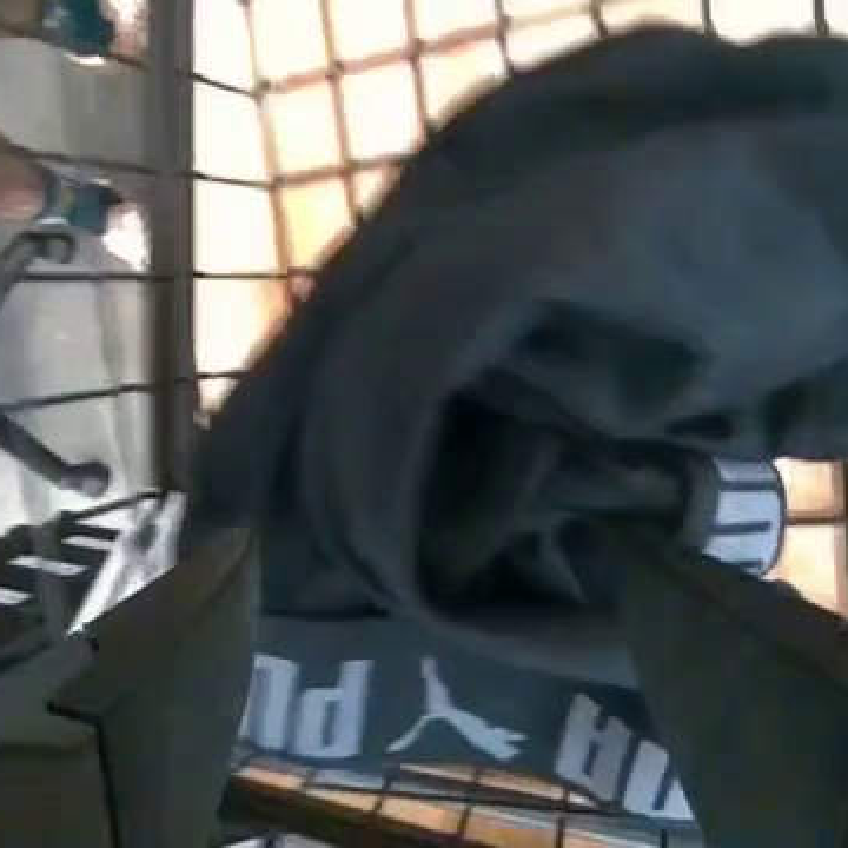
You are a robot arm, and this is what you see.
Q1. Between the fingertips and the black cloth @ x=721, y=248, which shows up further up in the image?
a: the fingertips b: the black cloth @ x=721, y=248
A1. b

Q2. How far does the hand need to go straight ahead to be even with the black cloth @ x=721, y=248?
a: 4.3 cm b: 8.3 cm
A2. a

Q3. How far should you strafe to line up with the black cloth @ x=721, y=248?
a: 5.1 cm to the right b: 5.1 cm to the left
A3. a

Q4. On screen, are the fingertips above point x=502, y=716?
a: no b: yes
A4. b

